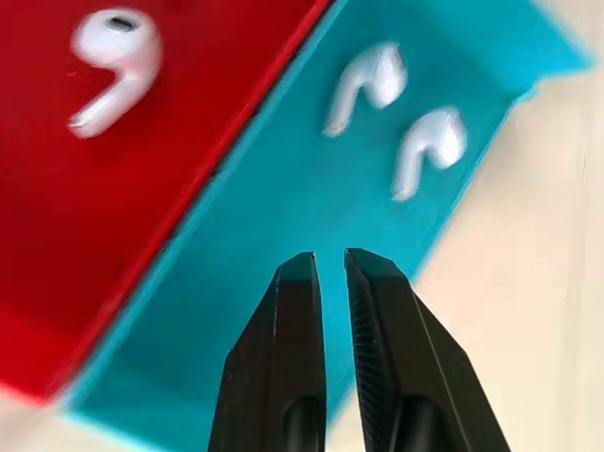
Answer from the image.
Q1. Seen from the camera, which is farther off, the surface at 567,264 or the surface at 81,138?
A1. The surface at 567,264 is further away.

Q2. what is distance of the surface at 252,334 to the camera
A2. Maybe 6.9 cm.

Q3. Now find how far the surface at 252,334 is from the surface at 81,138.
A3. approx 11.1 cm

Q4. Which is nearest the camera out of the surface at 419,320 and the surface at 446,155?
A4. Looks like the surface at 419,320.

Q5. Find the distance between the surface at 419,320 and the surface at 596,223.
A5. I'd say 21.5 cm.

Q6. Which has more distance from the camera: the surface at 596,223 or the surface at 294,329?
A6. The surface at 596,223.

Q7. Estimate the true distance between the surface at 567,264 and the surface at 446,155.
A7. Around 10.6 cm.

